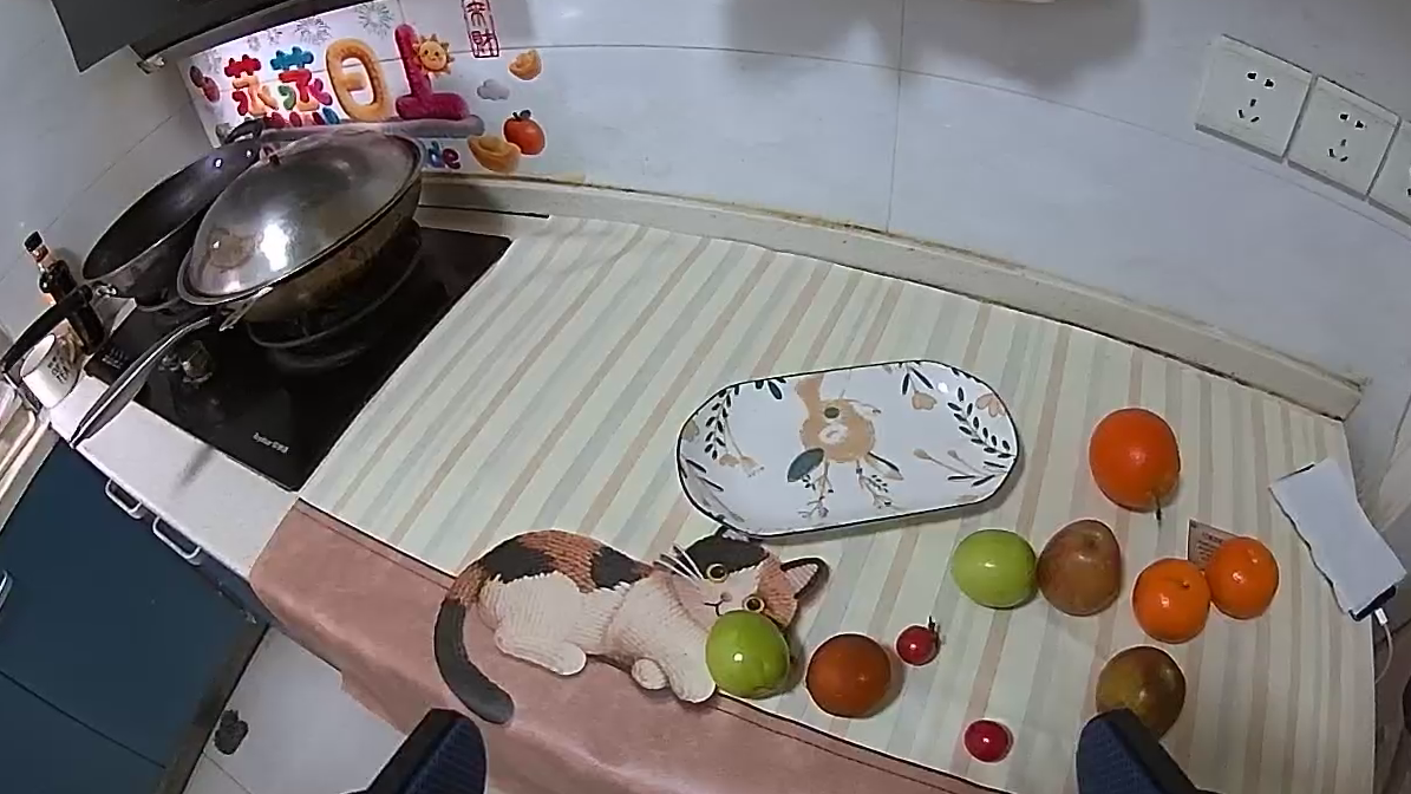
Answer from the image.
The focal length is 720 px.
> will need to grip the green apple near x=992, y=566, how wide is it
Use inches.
Close to 2.4 inches.
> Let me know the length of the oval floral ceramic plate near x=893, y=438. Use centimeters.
Probably 27.7 centimeters.
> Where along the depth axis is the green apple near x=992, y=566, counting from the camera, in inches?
I'd estimate 19.1 inches.
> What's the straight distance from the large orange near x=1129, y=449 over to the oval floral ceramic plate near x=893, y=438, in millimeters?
Best guess: 196 millimeters.
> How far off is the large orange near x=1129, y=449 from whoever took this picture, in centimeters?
The large orange near x=1129, y=449 sits about 52.5 centimeters away.
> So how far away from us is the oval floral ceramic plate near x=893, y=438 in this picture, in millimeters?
Maybe 596 millimeters.
